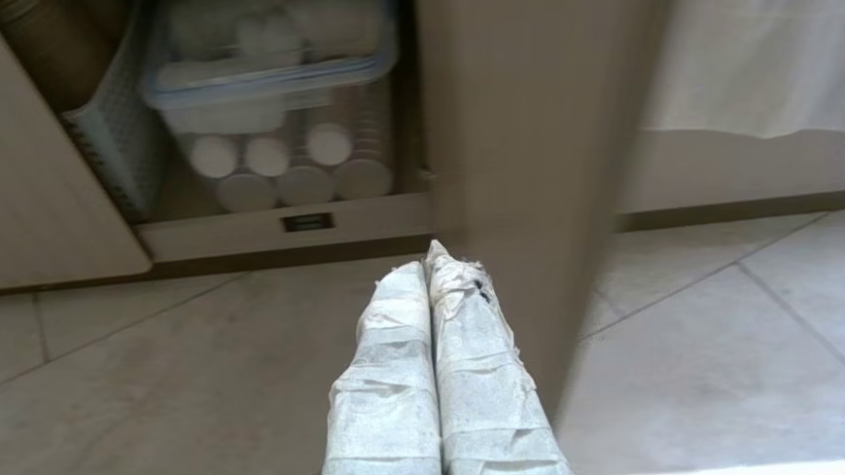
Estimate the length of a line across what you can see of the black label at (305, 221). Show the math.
Actual size ~ 7.2 cm
Opposite edges: (282, 224), (333, 219)
Size in pixels = sqrt((333 - 282)**2 + (224 - 219)**2) = 51 px
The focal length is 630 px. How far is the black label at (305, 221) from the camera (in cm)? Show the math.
Depth = focal length * actual size / size in pixels = 630 * 7.2 / 51 = 88.9 cm
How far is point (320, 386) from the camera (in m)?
0.829
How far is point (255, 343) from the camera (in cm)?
88.2
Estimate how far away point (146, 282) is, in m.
0.968
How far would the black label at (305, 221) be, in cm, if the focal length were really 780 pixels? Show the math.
Depth = focal length * actual size / size in pixels = 780 * 7.2 / 51 = 110.1 cm
